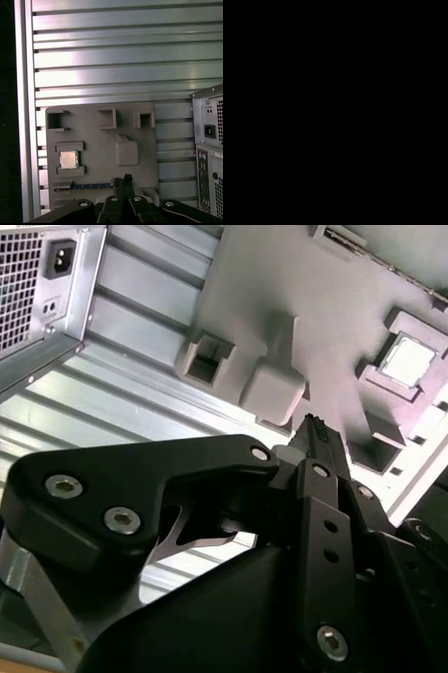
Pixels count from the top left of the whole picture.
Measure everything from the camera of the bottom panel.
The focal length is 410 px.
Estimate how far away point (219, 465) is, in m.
0.105
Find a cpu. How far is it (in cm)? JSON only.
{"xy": [410, 362], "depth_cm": 33.5}
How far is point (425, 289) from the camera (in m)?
0.303
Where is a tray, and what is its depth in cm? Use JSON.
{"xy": [298, 287], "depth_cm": 31.9}
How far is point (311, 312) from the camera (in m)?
0.328
